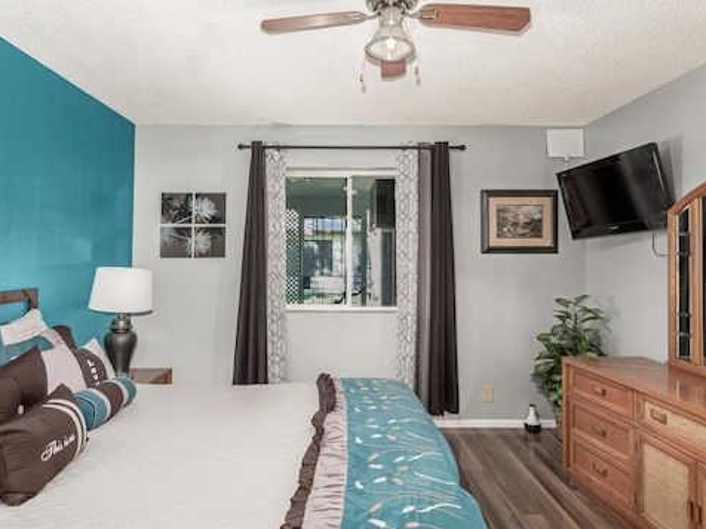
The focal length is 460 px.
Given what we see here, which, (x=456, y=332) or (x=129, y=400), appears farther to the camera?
(x=456, y=332)

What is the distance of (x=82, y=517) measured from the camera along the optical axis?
1.37 m

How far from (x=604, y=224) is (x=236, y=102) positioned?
2.87 meters

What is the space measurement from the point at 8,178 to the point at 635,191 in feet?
12.6

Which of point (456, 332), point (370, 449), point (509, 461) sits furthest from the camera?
point (456, 332)

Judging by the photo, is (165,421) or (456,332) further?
(456,332)

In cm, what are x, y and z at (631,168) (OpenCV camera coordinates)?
(189, -65, 303)

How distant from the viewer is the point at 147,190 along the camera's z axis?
4.05 m

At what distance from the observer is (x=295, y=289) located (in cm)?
413

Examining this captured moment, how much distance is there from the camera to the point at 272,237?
3919 millimetres

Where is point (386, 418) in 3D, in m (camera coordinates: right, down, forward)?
(0.16, 0.72, 2.13)

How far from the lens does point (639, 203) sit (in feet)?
9.95

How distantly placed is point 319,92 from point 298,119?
640 mm

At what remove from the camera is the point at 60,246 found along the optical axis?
10.2 feet

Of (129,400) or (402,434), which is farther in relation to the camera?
(129,400)

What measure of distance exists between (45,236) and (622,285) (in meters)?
4.04

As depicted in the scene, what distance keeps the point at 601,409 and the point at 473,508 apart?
170 centimetres

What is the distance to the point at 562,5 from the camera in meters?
2.09

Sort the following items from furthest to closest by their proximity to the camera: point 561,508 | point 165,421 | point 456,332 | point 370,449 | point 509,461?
point 456,332 > point 509,461 > point 561,508 > point 165,421 > point 370,449

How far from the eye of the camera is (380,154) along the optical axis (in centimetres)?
400

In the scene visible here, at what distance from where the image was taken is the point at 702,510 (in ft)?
6.46

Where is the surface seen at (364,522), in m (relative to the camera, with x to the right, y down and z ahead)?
(0.03, 0.72, 1.29)

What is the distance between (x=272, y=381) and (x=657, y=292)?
298 cm
